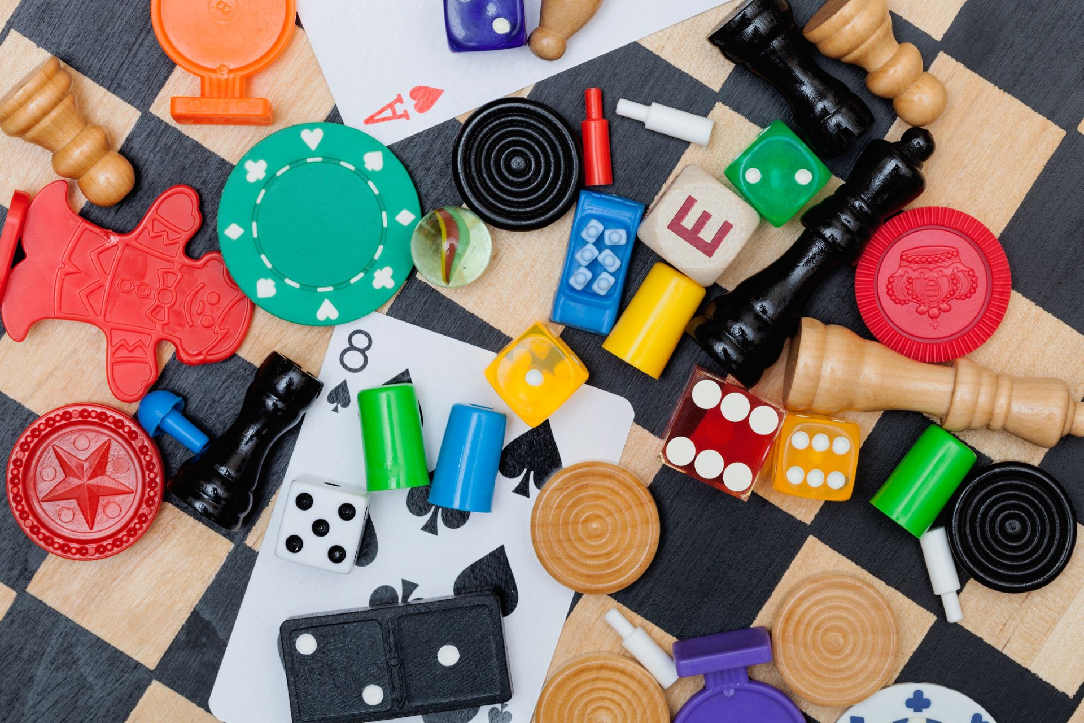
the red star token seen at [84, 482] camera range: 19.7cm
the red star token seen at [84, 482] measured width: 3.1cm
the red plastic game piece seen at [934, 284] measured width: 3.0cm
